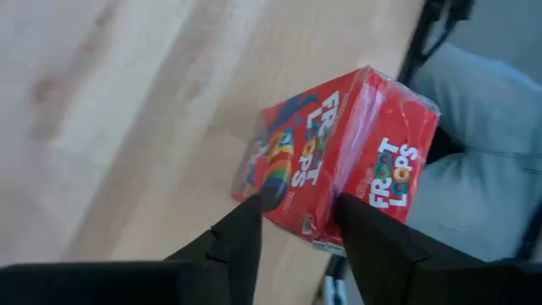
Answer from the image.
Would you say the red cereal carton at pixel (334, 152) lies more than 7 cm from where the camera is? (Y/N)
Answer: Y.
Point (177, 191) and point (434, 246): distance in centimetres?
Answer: It comes to 16.3 cm.
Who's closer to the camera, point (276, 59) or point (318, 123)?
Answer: The nearer one is point (318, 123).
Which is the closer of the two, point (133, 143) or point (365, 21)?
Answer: Point (133, 143).
